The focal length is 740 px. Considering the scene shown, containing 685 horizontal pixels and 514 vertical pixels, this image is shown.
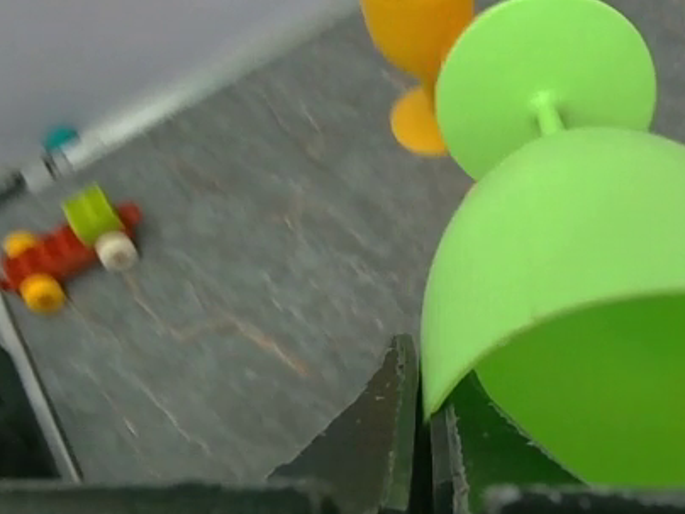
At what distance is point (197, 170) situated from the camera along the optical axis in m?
0.649

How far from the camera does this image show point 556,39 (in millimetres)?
231

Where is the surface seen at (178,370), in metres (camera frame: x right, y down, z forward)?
(-0.118, 0.084, 0.559)

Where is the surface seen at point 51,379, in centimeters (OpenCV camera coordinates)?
(-21.5, 9.2, 57.7)

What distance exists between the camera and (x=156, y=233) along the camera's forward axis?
0.625 m

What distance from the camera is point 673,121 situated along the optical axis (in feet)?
1.887

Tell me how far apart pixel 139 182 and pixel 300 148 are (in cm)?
14.1

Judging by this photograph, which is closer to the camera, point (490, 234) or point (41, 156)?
point (490, 234)

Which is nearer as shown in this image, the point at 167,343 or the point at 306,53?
the point at 167,343

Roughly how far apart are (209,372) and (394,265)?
158 millimetres

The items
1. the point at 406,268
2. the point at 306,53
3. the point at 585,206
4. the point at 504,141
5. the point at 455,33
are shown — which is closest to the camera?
the point at 585,206

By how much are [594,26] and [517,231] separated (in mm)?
140

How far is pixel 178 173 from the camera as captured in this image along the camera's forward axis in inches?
25.58

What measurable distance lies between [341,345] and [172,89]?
31.9 cm

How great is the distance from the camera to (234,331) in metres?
0.565

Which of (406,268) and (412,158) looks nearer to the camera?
(406,268)

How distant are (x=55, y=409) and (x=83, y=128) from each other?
0.973 feet

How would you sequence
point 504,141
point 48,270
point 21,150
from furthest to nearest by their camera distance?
point 21,150 → point 48,270 → point 504,141

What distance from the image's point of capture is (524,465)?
81 mm

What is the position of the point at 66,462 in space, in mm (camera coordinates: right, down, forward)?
(-191, 144, 538)

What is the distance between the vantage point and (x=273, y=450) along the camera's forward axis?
51.4cm

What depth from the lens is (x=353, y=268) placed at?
570 mm

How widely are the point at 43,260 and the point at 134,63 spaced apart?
9.18 inches
